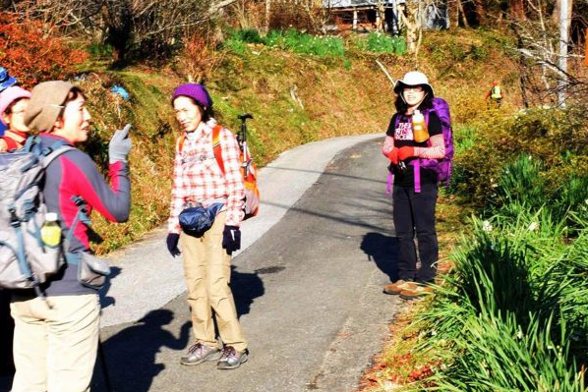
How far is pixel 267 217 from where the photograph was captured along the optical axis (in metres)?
11.4

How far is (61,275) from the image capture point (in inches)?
151

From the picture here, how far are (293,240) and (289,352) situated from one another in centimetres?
403

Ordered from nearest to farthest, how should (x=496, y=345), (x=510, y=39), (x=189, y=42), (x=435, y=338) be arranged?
1. (x=496, y=345)
2. (x=435, y=338)
3. (x=189, y=42)
4. (x=510, y=39)

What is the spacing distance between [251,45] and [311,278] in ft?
56.3

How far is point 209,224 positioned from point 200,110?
72cm

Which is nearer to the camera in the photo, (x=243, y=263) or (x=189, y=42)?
(x=243, y=263)

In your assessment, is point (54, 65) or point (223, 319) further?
point (54, 65)

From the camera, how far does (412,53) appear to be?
30164 millimetres

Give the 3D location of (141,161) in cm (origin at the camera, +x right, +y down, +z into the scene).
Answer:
(-228, -51, 1302)

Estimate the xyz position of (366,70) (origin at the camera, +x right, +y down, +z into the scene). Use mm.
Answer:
(2318, -4025, 27686)

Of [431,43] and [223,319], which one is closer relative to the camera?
[223,319]

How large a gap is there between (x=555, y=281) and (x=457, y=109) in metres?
12.7

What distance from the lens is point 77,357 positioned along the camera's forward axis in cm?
392

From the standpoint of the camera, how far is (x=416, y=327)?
5899mm

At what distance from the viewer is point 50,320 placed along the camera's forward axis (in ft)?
12.7

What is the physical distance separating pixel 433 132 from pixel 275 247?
3358mm

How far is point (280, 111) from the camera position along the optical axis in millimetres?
21546

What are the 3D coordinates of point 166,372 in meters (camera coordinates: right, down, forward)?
(-0.83, 1.16, 5.67)

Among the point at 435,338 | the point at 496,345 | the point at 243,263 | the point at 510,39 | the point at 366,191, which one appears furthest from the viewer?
the point at 510,39

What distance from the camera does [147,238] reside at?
10.6 meters

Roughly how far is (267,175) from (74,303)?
462 inches

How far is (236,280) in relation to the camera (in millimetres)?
8101
